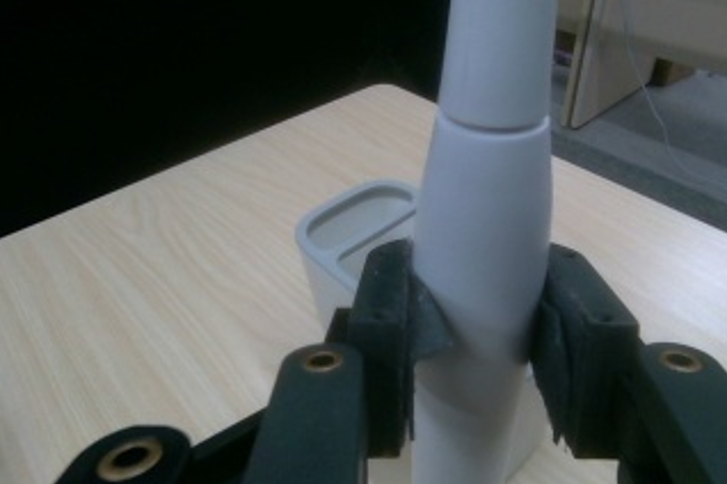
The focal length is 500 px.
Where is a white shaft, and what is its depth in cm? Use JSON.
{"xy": [483, 199], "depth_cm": 7.8}
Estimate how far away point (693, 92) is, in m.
2.065
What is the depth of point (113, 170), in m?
0.843
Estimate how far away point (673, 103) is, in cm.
198.7
